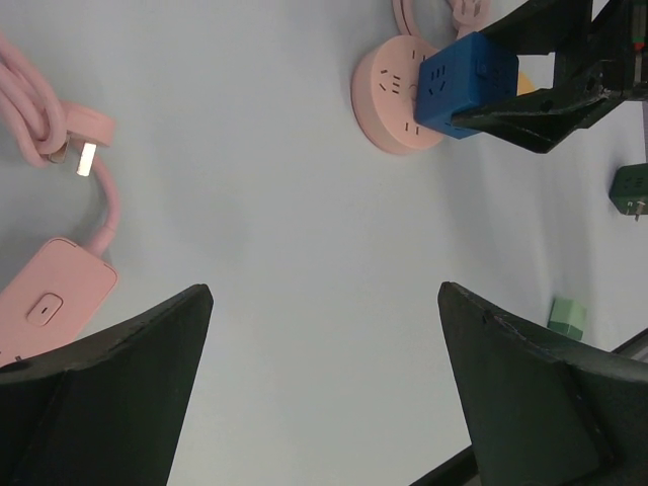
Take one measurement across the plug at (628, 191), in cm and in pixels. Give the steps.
Physical size ≈ 7.3 cm
Endpoints: (628, 166), (628, 215)
Apparent size = 215 - 166 = 49 px
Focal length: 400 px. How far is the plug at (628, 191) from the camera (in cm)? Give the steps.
Distance = focal length · physical size / apparent size = 400 · 7.3 / 49 = 59.6 cm
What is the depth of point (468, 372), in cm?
12.0
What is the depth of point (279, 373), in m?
0.318
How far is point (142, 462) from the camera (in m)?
0.096
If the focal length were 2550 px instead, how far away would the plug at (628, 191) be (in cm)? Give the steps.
Distance = focal length · physical size / apparent size = 2550 · 7.3 / 49 = 379.9 cm
